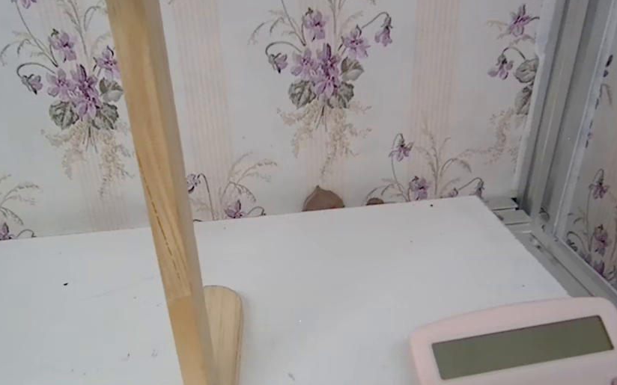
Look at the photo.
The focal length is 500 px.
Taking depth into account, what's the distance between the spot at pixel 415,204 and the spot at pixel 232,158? 18.0 centimetres
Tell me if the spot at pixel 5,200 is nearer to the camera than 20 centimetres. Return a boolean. false
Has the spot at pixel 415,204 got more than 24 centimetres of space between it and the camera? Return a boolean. true
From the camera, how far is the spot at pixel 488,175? 53.8 centimetres
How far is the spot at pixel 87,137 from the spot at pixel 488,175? 39.7 centimetres
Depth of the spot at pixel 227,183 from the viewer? 50.2 centimetres
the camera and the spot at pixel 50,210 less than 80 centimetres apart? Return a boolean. true
